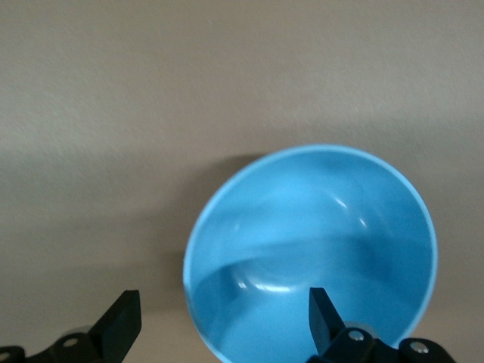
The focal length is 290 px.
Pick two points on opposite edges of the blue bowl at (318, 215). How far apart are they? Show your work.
Real size ≈ 13.4 cm
Opposite edges: (183, 275), (433, 230)
Size in the image = sqrt((433 - 183)^2 + (275 - 230)^2) = 254 px
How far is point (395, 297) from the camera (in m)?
0.173
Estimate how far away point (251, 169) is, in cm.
13.9
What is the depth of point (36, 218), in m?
0.185
